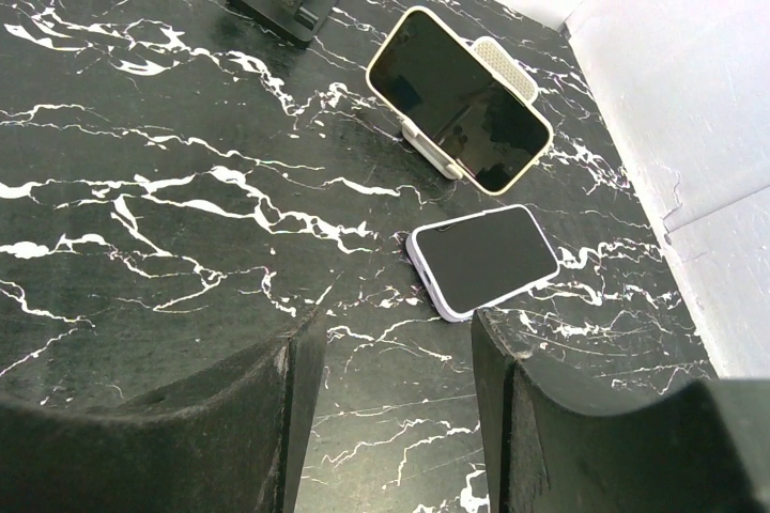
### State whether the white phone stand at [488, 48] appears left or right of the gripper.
Right.

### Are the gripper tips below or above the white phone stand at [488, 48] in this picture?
Below.

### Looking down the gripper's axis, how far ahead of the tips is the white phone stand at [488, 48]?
10.8 inches.

